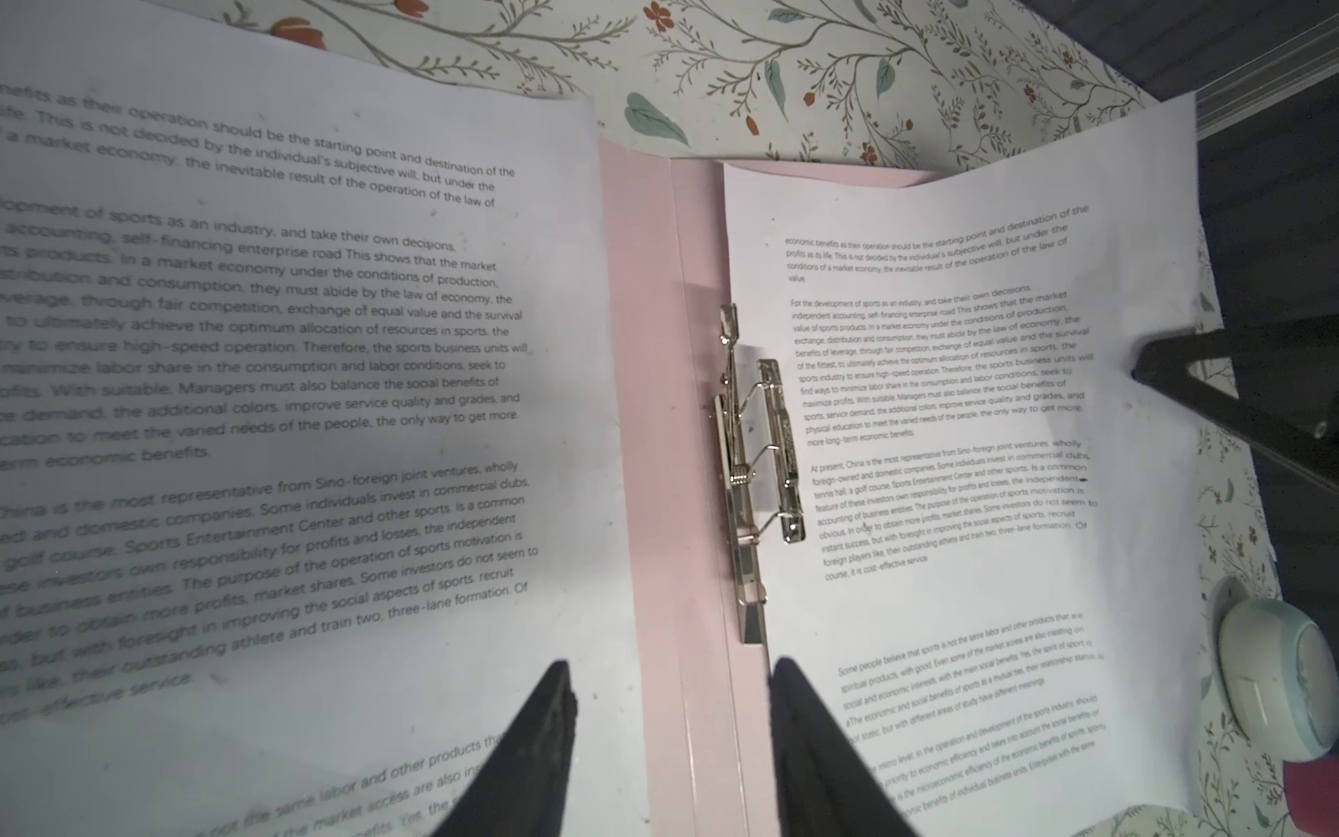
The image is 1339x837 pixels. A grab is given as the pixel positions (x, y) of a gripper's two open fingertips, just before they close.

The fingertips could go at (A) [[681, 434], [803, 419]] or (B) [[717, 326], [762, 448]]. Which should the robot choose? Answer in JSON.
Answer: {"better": "A", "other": "too_narrow"}

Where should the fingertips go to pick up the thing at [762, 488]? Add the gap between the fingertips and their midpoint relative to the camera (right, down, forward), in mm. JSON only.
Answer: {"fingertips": [[696, 485], [803, 471]], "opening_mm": 49, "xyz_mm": [34, 23, 196]}

